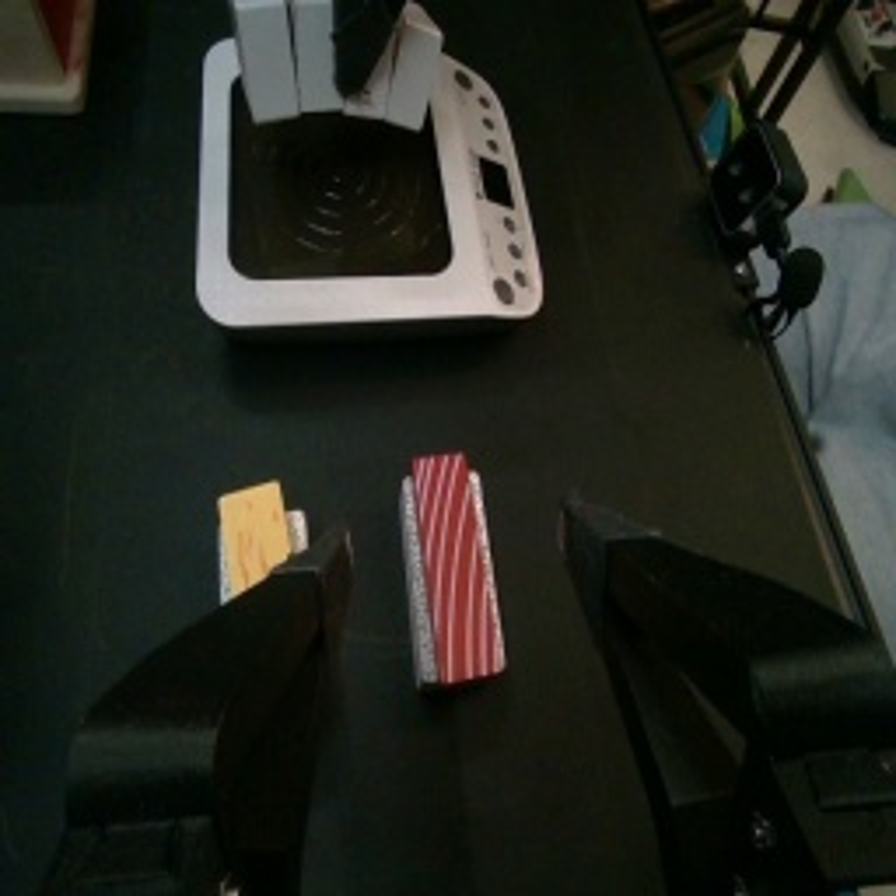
I need the width of the small red striped block @ (453,572).
Answer:
About 36 mm, judging by the image.
From this vantage point, how far off is the smaller yellow-topped block @ (271,537)?
Answer:
Estimated at 212 mm.
Work out how far the small red striped block @ (453,572) is from the camera's viewpoint.
Answer:
228 mm from the camera.
Estimate, in the real 3D scene, the distance from the smaller yellow-topped block @ (271,537) to the small red striped block @ (453,572).
Answer:
Straight line: 73 mm.
